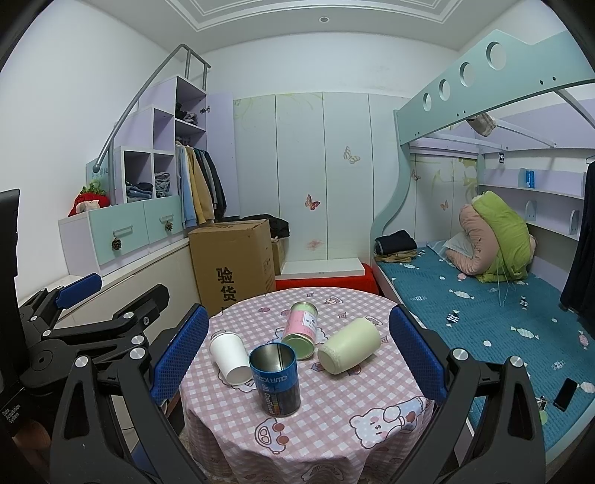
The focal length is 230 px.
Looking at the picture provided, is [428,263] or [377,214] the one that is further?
[377,214]

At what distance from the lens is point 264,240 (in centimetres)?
137.1

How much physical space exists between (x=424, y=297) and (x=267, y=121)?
1719 mm

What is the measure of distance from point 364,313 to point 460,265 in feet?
3.983

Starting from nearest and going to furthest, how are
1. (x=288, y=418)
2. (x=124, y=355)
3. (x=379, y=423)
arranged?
(x=124, y=355) < (x=379, y=423) < (x=288, y=418)

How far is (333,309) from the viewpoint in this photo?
59.9 cm

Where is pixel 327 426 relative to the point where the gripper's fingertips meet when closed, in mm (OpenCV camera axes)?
(44, 232, 124)

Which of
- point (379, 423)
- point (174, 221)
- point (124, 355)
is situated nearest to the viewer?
point (124, 355)

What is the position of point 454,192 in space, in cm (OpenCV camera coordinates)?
(143.5, -45.4, 169.7)

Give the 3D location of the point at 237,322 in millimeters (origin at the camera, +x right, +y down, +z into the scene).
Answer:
(-157, 209, 561)

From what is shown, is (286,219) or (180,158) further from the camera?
(286,219)

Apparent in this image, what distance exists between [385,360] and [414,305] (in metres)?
0.791

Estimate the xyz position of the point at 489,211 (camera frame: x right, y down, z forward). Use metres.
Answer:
(1.310, -0.211, 1.141)

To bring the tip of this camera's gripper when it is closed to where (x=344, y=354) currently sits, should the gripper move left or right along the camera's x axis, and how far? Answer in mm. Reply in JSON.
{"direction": "right", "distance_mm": 78}

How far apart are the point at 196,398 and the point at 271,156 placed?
1774 mm

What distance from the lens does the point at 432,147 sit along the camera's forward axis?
1.600m

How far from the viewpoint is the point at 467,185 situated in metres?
1.663

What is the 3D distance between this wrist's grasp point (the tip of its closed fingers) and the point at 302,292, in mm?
592

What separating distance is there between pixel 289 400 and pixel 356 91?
6.809 feet

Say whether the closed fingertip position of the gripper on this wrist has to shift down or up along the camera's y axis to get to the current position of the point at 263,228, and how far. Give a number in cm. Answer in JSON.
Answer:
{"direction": "up", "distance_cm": 12.0}

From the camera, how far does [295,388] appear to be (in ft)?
0.918

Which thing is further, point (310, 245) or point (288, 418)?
point (310, 245)

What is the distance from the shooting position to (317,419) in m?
0.269

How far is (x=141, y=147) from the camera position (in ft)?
3.376

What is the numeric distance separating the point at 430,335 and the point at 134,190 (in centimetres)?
126.6

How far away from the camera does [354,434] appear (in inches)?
9.15

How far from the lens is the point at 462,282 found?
1.167m
